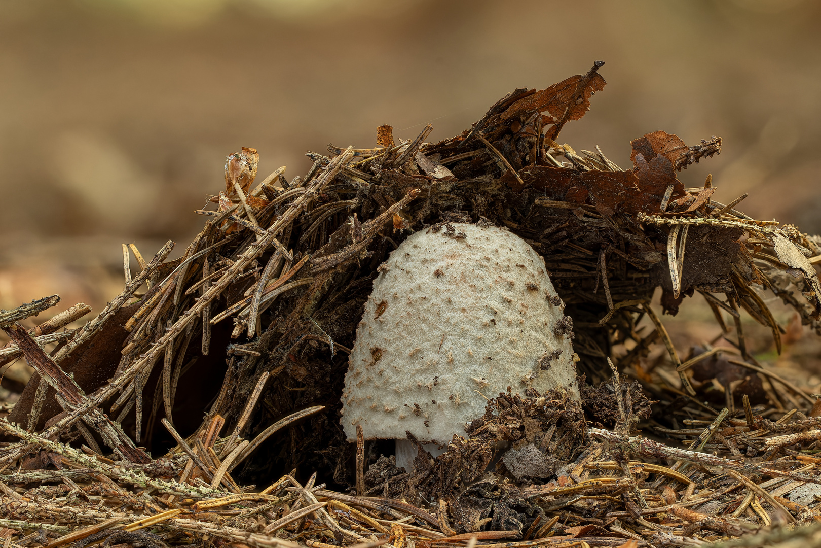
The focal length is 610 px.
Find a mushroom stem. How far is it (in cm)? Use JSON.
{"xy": [411, 452], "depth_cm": 10.8}
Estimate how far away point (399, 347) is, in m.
0.107
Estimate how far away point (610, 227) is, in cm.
12.2
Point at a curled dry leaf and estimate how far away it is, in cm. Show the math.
Pixel: (559, 100)
Opposite edges: (501, 119), (606, 83)
Size in the image = sqrt((606 - 501)^2 + (119 - 83)^2) = 111 px
True size: about 2.1 cm
Depth = focal length * true size / size in the image = 610 * 2.1 / 111 = 11.5 cm
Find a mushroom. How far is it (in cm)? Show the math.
Pixel: (452, 336)
Opposite edges: (346, 435), (541, 257)
Size in the image = sqrt((541 - 346)^2 + (435 - 257)^2) = 264 px
True size: about 4.7 cm
Depth = focal length * true size / size in the image = 610 * 4.7 / 264 = 10.9 cm
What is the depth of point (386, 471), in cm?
10.5
